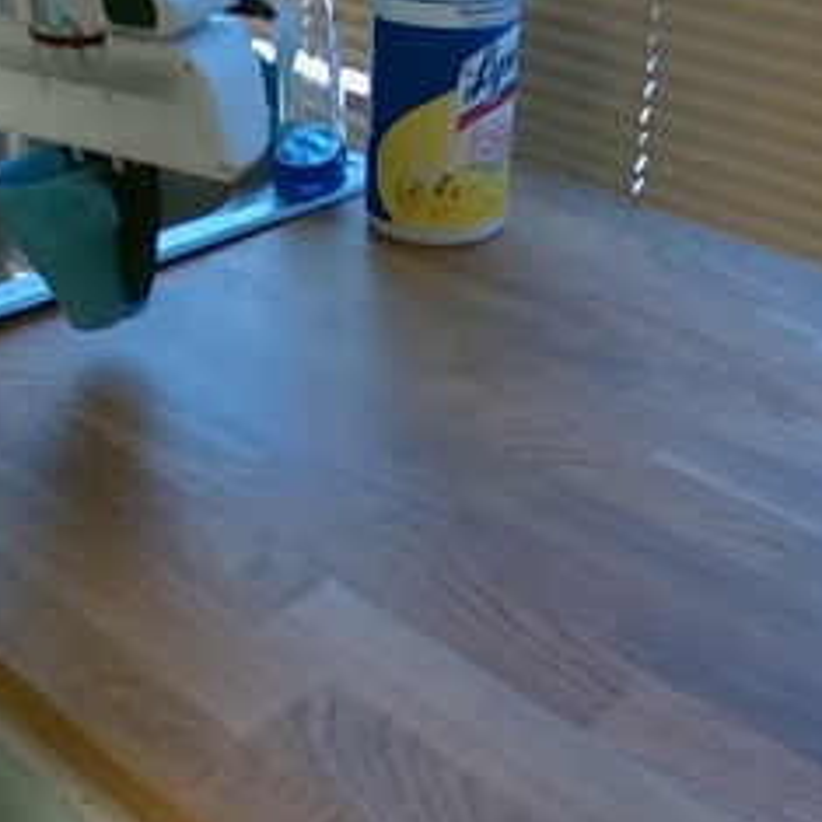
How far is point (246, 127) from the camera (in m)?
0.699
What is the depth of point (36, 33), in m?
0.710
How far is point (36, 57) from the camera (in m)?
0.740
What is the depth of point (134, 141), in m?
0.730
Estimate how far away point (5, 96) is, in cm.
76.5
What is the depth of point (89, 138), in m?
0.748
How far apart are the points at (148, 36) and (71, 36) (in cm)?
5.0
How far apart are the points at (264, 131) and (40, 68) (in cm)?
13.0
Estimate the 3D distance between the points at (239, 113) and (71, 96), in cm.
10.5
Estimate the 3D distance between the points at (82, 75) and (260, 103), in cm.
9.9
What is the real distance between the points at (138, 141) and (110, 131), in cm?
1.9
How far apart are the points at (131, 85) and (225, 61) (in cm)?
6.0
